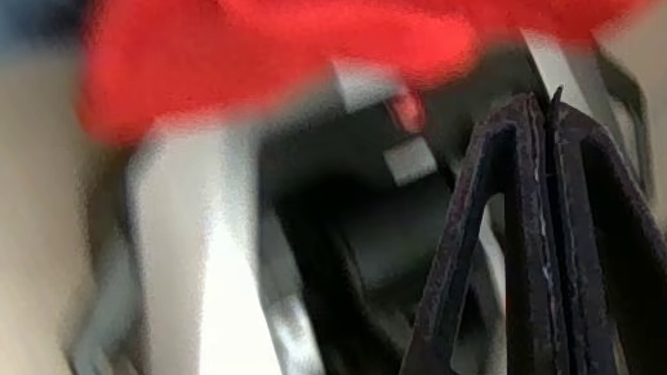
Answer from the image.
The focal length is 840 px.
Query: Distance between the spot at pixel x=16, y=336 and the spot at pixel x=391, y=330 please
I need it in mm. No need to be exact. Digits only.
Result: 386
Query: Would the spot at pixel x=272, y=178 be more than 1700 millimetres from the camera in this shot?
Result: No
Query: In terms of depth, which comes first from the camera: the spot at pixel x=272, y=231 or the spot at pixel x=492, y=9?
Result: spot at pixel x=492, y=9
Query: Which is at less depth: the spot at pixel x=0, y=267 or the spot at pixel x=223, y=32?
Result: spot at pixel x=223, y=32
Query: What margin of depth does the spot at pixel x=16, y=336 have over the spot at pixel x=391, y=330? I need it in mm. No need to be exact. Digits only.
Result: 148
